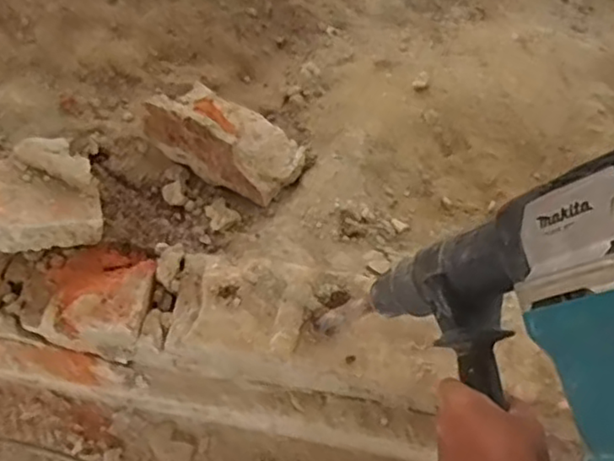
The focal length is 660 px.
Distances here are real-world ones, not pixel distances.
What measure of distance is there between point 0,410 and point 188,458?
0.33 metres

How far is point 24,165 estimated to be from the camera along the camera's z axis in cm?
87.2

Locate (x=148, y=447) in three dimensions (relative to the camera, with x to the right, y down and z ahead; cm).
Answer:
(-26.9, 37.0, 112.0)

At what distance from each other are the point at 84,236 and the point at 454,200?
0.50 m

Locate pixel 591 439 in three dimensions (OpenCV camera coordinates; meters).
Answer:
(0.178, 0.130, 0.410)

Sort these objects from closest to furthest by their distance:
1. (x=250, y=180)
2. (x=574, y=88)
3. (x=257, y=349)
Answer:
(x=257, y=349), (x=250, y=180), (x=574, y=88)

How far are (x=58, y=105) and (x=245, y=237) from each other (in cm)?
37.5

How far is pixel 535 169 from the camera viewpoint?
0.94m

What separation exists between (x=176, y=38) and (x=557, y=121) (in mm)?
603

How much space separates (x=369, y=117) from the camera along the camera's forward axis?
97.0cm

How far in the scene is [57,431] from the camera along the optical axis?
1.11 m

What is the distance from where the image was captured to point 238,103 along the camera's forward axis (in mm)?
1011

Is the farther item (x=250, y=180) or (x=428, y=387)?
(x=250, y=180)

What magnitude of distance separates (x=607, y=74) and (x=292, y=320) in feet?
2.06

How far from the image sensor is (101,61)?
1025mm

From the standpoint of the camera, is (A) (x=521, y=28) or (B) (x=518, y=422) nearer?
(B) (x=518, y=422)

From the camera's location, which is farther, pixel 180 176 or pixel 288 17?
pixel 288 17

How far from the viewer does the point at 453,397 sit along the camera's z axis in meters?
0.52

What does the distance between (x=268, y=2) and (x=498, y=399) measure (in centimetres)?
81.0

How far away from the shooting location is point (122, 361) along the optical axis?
0.87 meters

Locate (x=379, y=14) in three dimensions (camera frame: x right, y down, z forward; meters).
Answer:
(0.120, -0.359, 1.094)

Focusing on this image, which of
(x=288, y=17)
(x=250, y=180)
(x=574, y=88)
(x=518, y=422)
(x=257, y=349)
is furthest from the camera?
(x=288, y=17)

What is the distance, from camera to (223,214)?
90.1cm
